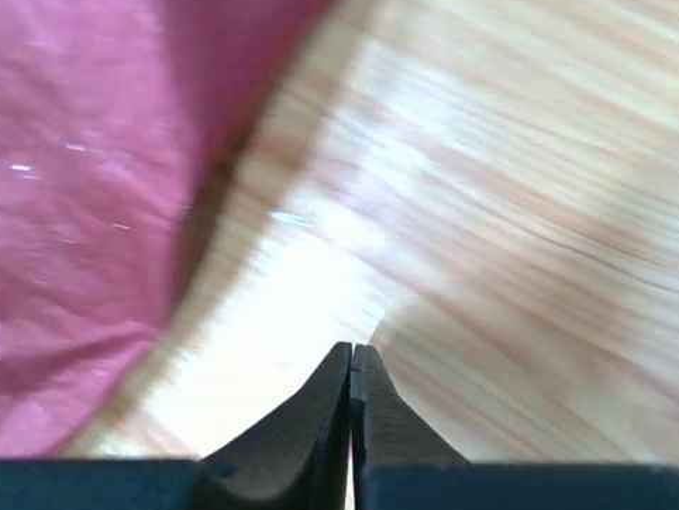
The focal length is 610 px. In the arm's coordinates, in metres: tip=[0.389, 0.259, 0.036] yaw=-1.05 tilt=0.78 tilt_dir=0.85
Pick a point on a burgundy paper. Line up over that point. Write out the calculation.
Burgundy paper: at (30, 82)
Going straight down, the gripper lands at: (369, 348)
Gap right in the picture ≈ -0.080 m
Gap up in the picture ≈ 0.067 m
Picture right, in the arm's axes = (cos(yaw), sin(yaw)) = (cos(-1.05), sin(-1.05)) = (0.498, -0.867)
Picture up, in the arm's axes = (-sin(yaw), cos(yaw)) = (0.867, 0.498)
Move = gap right * picture right + gap up * picture up = -0.080 * (0.498, -0.867) + 0.067 * (0.867, 0.498) = (0.018, 0.103) m
New position = tip + move = (0.389, 0.259) + (0.018, 0.103) = (0.407, 0.362) m
Length of the move = sqrt(0.018^2 + 0.103^2) = 0.105 m
Lined up already (within 0.02 m)? 0.105 >= 0.02, so no
